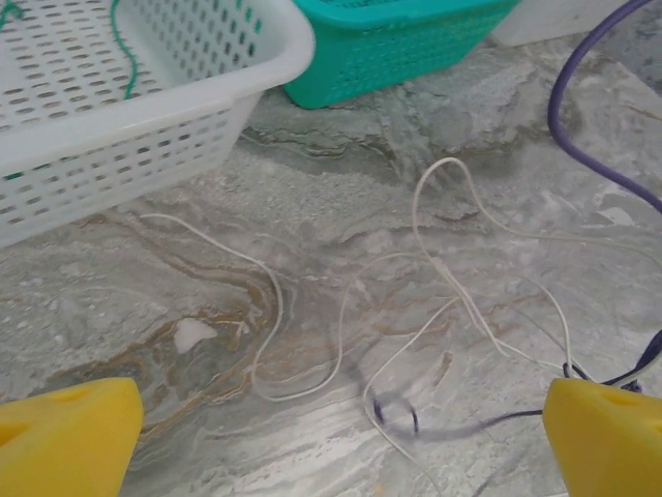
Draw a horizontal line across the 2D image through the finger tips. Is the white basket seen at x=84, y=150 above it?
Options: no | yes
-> yes
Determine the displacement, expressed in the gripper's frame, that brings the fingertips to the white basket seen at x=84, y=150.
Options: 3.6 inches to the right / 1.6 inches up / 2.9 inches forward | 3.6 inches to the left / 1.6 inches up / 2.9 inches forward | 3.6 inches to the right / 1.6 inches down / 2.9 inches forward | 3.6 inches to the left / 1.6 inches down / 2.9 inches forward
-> 3.6 inches to the left / 1.6 inches up / 2.9 inches forward
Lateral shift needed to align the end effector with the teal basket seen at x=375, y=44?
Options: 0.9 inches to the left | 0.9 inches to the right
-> 0.9 inches to the right
